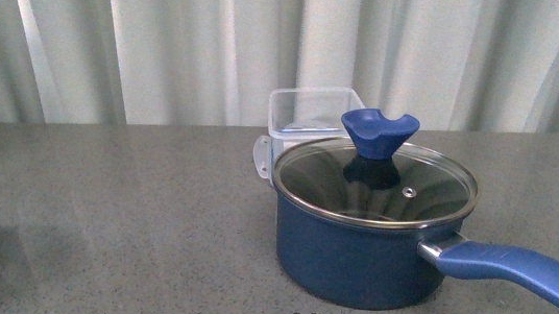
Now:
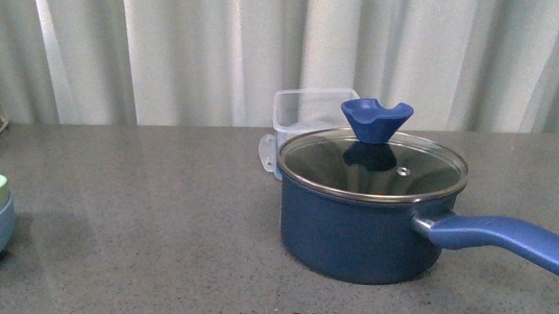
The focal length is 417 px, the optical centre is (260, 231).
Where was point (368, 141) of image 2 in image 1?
[370, 157]
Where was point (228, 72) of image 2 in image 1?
[221, 69]
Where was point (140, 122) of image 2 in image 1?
[129, 121]
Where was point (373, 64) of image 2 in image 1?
[373, 61]
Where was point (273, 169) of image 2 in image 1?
[269, 176]
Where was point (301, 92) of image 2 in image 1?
[298, 91]
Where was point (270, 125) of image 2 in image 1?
[265, 125]
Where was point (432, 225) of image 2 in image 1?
[439, 253]
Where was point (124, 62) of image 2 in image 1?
[112, 58]
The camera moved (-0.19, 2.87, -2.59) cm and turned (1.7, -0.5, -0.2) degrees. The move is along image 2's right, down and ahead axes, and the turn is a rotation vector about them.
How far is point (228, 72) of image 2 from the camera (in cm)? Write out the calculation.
Match in image 1: (221, 69)
Lens distortion: small
Without the rotation = (221, 69) rotated by (-1.7, 0.5, 0.2) degrees = (226, 83)
Shift in y = 83 - 72 = 11 px
Pixels from centre = 83 - 231 = -148 px
Depth = (focal length * move down - pixels from centre * move ahead) / shift = (417 * 2.87 - (-148) * (-2.59)) / 11 = (1196.79 - 383.32) / 11 = 813.47 / 11 = 74.0 cm
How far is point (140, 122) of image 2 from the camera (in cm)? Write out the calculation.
Match in image 1: (129, 121)
Lens distortion: small
Without the rotation = (129, 121) rotated by (-1.7, 0.5, 0.2) degrees = (134, 134)
Shift in y = 134 - 122 = 12 px
Pixels from centre = 134 - 231 = -97 px
Depth = (focal length * move down - pixels from centre * move ahead) / shift = (417 * 2.87 - (-97) * (-2.59)) / 12 = (1196.79 - 251.23) / 12 = 945.56 / 12 = 78.8 cm
